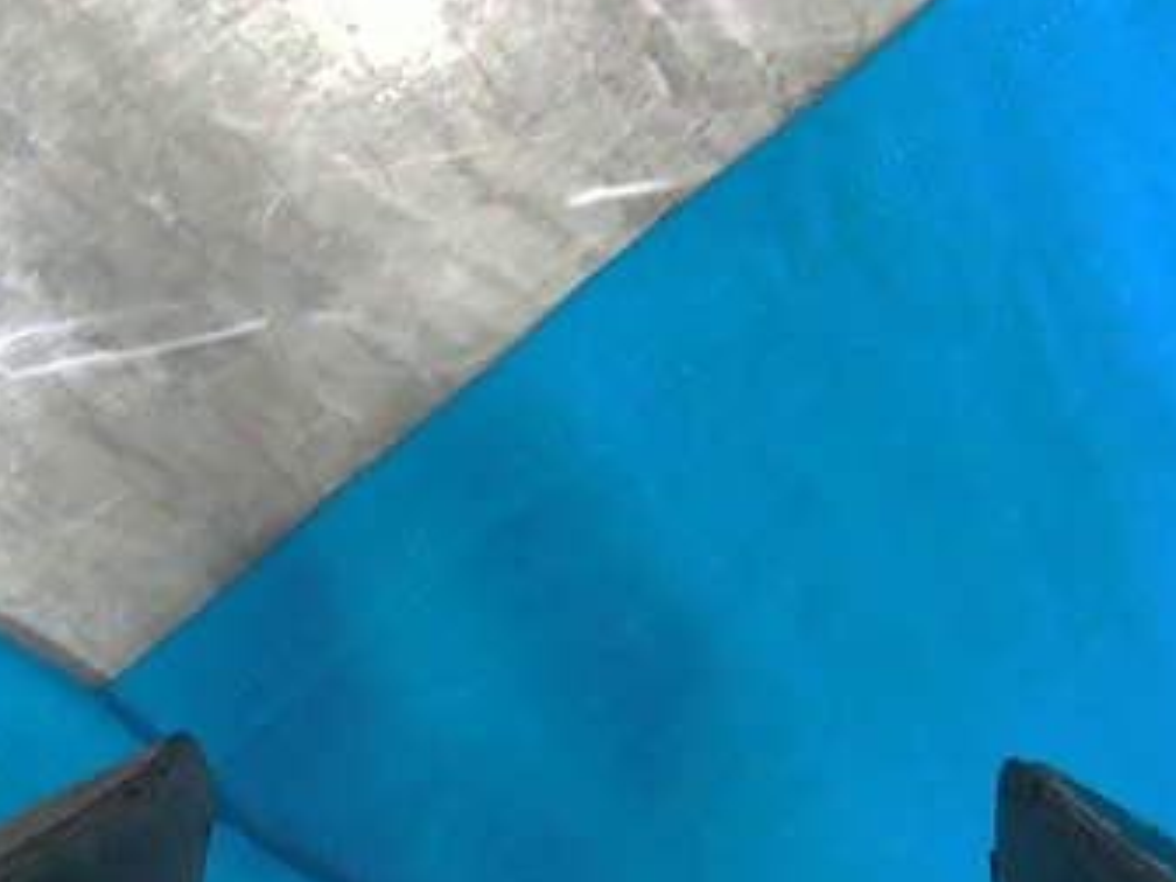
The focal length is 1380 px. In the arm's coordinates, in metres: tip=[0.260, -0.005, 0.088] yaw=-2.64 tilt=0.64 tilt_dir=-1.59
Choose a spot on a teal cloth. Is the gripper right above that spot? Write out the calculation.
Teal cloth: pixel (1023, 421)
Spot straight below the gripper: (447, 577)
Offset right in the image ≈ 0.103 m
Offset up in the image ≈ 0.020 m
Image right, in the arm's axes = (cos(yaw), sin(yaw)) = (cos(-2.64), sin(-2.64)) = (-0.877, -0.481)
Image up, in the arm's axes = (-sin(yaw), cos(yaw)) = (0.481, -0.877)
Move = offset right × image right + offset up × image up = 0.103 × (-0.877, -0.481) + 0.020 × (0.481, -0.877) = (-0.081, -0.067) m
New position = tip + move = (0.260, -0.005) + (-0.081, -0.067) = (0.179, -0.072) m
Distance to move = √((-0.081)² + (-0.067)²) = 0.105 m
Lined up (within 0.02 m)? 0.105 ≥ 0.02, so no
